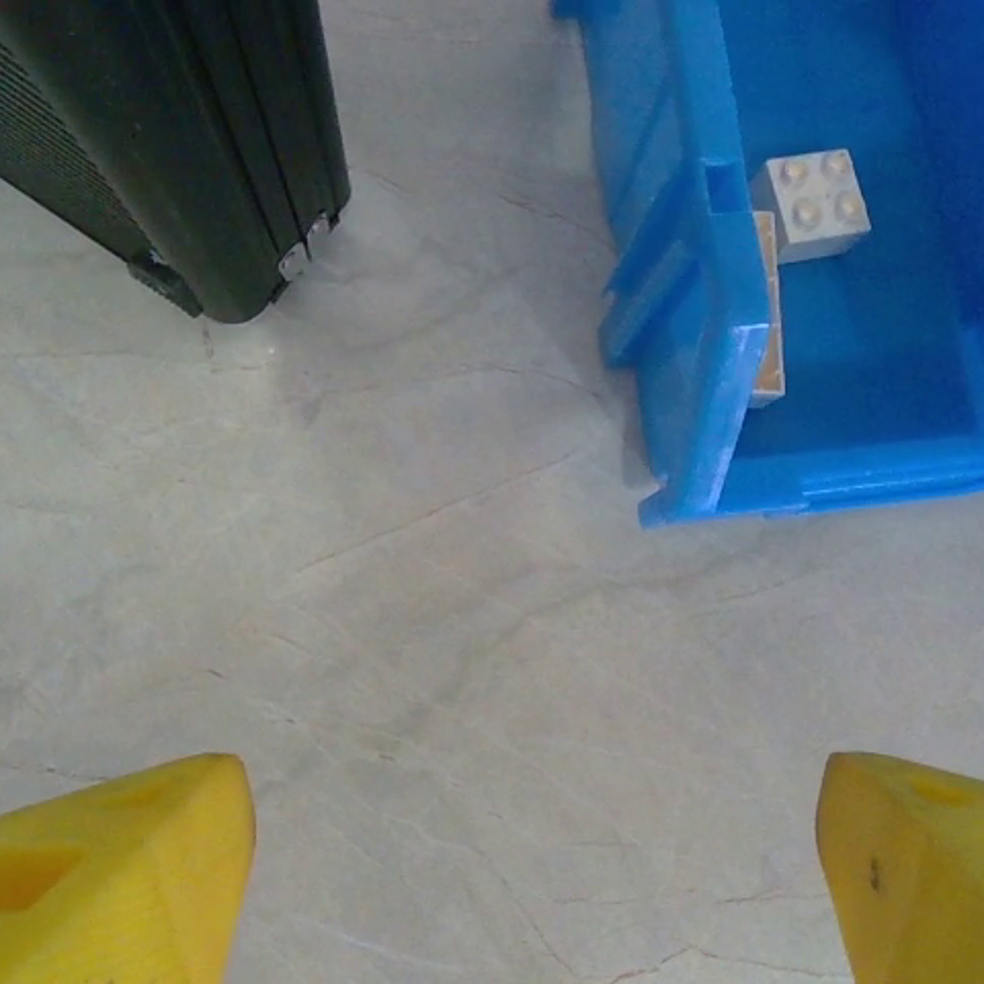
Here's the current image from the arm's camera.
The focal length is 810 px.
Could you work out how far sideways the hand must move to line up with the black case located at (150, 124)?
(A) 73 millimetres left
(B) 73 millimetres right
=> (A) 73 millimetres left
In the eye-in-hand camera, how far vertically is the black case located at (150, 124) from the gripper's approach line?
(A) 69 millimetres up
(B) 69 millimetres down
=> (A) 69 millimetres up
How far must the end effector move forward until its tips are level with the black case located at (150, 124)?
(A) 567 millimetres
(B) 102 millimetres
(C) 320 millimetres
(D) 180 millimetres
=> (B) 102 millimetres
